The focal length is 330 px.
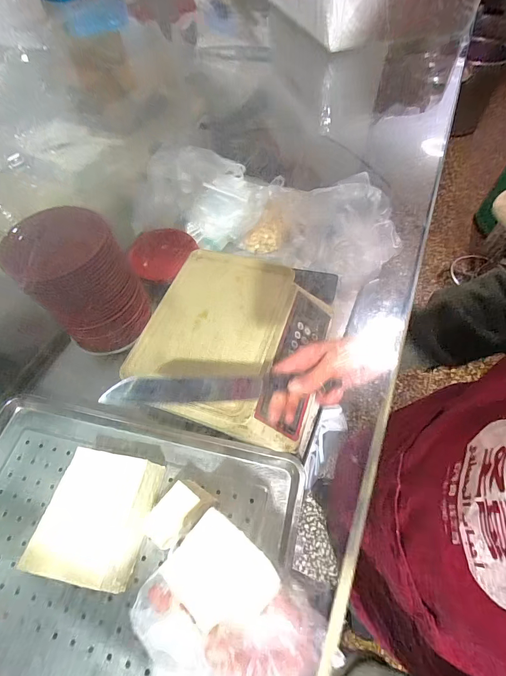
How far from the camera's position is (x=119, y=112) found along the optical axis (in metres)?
1.12

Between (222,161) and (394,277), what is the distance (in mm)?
550

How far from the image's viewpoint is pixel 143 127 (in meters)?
1.21

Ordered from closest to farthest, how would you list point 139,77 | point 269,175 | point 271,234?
point 271,234 < point 139,77 < point 269,175

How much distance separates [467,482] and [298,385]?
0.19m

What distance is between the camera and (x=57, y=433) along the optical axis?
0.63 m

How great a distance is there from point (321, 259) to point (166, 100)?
83.1 cm

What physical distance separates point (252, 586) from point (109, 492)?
280 mm

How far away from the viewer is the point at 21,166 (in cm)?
100.0

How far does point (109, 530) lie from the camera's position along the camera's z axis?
19.14 inches

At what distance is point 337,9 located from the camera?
158 mm

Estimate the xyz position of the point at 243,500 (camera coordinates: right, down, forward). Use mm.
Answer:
(-16, 265, 541)

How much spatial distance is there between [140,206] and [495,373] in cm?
75.7

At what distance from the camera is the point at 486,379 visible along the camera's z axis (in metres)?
0.32

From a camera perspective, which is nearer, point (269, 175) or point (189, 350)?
point (189, 350)

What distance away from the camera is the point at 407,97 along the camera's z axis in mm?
214

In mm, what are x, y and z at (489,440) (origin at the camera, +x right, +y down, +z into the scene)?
(196, 85, 277)

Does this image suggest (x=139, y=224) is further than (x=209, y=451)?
Yes

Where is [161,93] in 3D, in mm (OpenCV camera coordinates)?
(-302, -807, 1097)

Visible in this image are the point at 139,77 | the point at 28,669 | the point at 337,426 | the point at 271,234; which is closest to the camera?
the point at 28,669

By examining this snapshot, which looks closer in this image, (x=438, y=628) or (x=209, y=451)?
(x=438, y=628)

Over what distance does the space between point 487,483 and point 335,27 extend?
1.017 ft

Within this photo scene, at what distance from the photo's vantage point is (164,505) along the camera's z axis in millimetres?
479
